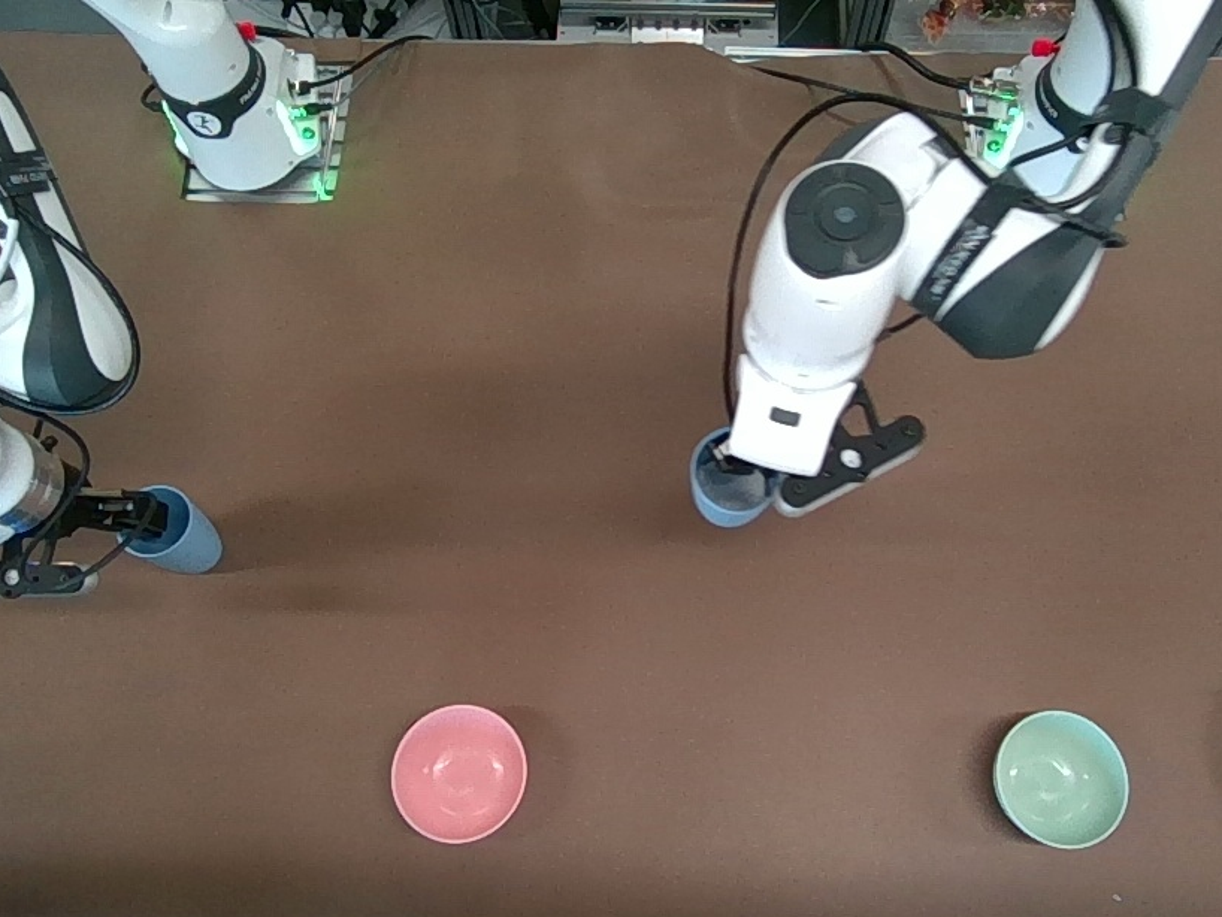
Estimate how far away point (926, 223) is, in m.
0.583
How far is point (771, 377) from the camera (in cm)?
64.4
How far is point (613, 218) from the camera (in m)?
1.224
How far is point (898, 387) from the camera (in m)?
1.166
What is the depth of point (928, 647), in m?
1.065
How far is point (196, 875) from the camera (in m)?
0.989
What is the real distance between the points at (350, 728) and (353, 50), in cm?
90.8
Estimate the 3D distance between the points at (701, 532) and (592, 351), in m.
0.265
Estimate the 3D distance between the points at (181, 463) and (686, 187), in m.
0.703
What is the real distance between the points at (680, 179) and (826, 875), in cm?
85.3
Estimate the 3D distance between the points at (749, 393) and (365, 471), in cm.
61.5
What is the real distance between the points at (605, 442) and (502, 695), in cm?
31.6
